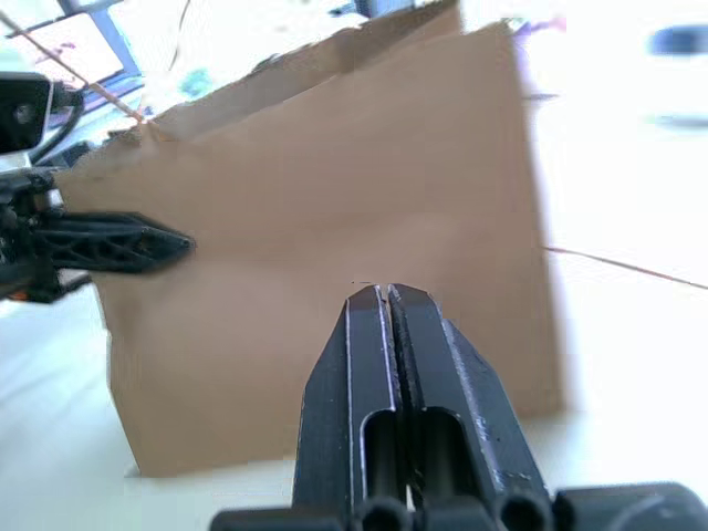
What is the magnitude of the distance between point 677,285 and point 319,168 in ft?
0.59

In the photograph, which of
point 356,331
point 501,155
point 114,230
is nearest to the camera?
point 356,331

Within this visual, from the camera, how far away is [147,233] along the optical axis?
0.17m

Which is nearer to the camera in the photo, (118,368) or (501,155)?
(501,155)

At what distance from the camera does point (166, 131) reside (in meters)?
0.17

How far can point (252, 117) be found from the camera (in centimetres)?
15.0

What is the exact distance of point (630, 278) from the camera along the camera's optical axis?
0.712 ft

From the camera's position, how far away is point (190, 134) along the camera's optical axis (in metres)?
0.17

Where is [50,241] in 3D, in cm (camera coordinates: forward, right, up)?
(18.9, -13.1, 1.1)

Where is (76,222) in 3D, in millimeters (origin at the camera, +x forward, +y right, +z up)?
(187, -118, 19)

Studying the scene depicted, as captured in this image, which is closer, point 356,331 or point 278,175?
point 356,331

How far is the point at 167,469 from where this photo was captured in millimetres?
208

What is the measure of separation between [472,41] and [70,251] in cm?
18.0

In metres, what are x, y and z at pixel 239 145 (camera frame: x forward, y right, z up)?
(0.154, -0.039, 0.043)

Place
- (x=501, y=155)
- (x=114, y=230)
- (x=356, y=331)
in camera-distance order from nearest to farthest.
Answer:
(x=356, y=331) < (x=501, y=155) < (x=114, y=230)

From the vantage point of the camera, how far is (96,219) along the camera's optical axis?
185 mm

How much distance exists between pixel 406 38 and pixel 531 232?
72 millimetres

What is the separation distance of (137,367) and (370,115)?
15.0 centimetres

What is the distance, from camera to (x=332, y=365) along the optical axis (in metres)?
0.07

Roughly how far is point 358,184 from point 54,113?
0.18 metres

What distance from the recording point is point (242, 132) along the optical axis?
5.99 inches

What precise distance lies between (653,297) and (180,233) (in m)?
0.21
